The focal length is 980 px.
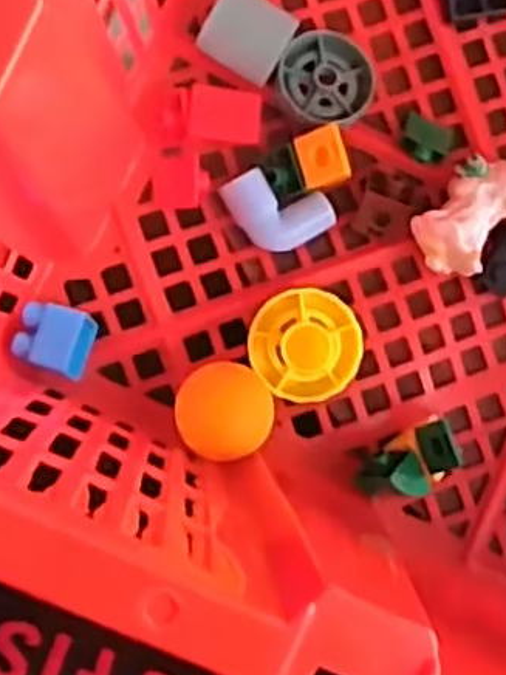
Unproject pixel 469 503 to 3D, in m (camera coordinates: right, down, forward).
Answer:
(0.090, 0.069, 0.401)

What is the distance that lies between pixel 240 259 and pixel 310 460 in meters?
0.09

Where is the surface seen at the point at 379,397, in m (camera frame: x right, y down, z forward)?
(0.052, 0.024, 0.398)

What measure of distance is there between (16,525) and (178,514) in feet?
0.21

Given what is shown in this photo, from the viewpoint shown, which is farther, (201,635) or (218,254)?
(218,254)

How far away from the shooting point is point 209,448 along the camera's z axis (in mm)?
369

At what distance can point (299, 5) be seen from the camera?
403 mm

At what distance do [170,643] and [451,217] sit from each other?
0.20 metres

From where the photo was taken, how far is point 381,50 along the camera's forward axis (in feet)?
1.33

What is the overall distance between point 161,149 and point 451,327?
0.451ft

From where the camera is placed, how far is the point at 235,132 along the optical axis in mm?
382

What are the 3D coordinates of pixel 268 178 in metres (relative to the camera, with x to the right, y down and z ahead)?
(0.006, -0.063, 0.388)

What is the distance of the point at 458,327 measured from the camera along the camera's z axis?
15.91 inches

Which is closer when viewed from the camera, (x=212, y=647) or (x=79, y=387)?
(x=212, y=647)

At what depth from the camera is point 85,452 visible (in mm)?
297

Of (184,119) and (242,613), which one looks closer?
(242,613)

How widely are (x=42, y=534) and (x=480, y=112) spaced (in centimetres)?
26.2

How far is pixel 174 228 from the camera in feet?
1.29

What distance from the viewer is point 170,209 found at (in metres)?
0.39

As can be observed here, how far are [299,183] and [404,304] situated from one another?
6.5 centimetres

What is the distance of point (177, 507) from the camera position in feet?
0.96
